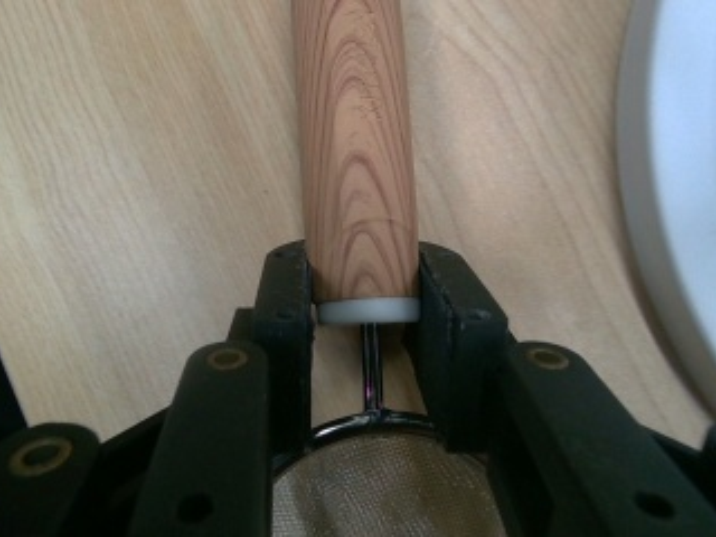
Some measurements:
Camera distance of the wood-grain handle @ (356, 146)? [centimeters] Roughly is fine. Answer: 8
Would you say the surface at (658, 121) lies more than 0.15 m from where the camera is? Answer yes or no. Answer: no
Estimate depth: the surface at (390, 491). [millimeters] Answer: 111
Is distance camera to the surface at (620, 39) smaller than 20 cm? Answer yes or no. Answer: yes
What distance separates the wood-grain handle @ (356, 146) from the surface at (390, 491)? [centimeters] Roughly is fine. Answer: 8
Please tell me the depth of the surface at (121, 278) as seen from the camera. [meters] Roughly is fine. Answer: 0.12
